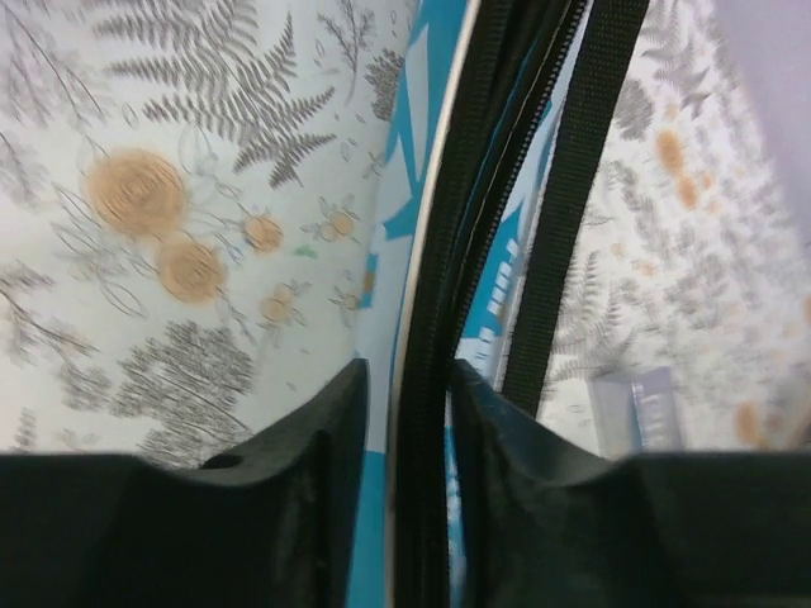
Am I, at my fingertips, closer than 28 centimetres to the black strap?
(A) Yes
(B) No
(A)

